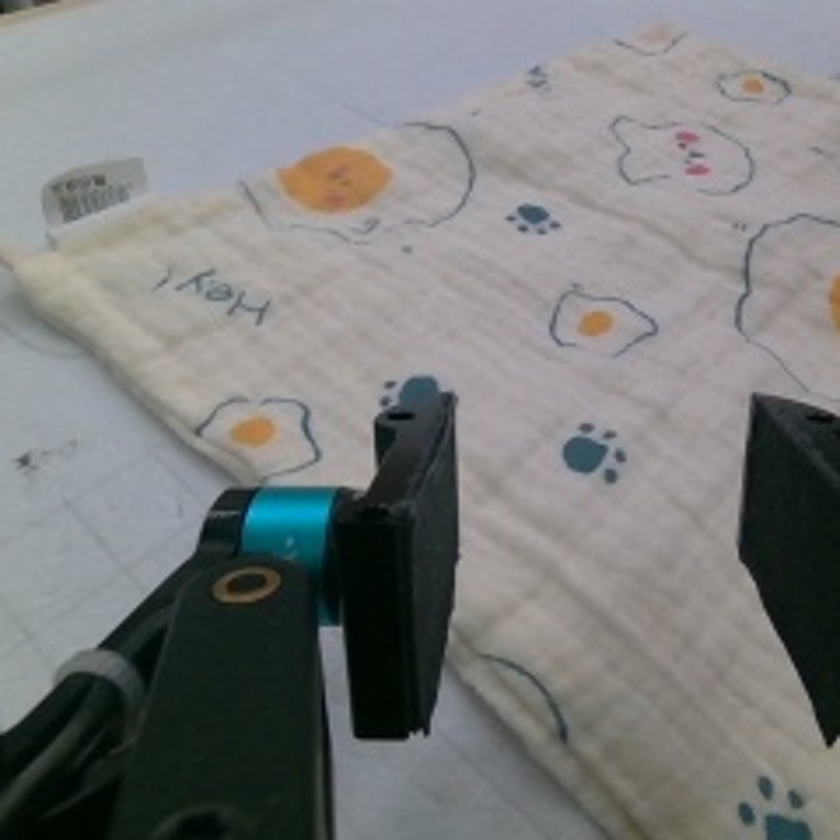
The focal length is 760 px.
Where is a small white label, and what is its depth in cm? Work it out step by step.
Location: (99, 187)
Edges: (43, 206), (145, 171)
Size in the image = √((145 - 43)² + (206 - 171)²) = 108 px
Real size ≈ 3.3 cm
Distance = focal length · real size / size in the image = 760 · 3.3 / 108 = 23.2 cm
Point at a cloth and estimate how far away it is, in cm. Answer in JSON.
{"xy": [670, 232], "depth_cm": 24.3}
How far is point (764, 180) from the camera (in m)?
0.273
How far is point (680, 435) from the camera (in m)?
0.180
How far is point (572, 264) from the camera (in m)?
0.226
